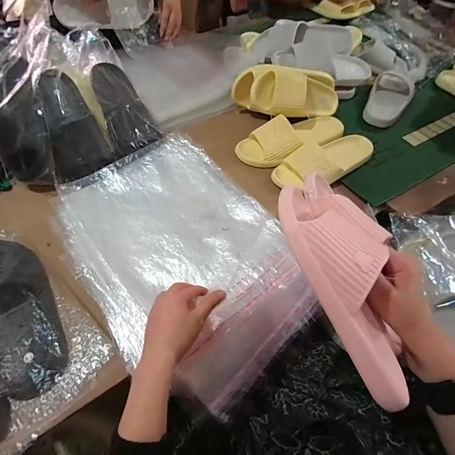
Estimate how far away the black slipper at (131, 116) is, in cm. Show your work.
Opposite edges: (98, 63), (141, 148)
Actual size across the view ≈ 22.1 cm
Size in pixels = √((141 − 98)² + (148 − 63)²) = 95 px
Focal length ≈ 290 px
Depth = focal length × actual size / size in pixels = 290 × 22.1 / 95 = 67.5 cm
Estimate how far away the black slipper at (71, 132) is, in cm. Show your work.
Opposite edges: (40, 74), (95, 172)
Actual size across the view ≈ 24.2 cm
Size in pixels = √((95 − 40)² + (172 − 74)²) = 112 px
Depth = focal length × actual size / size in pixels = 290 × 24.2 / 112 = 62.7 cm
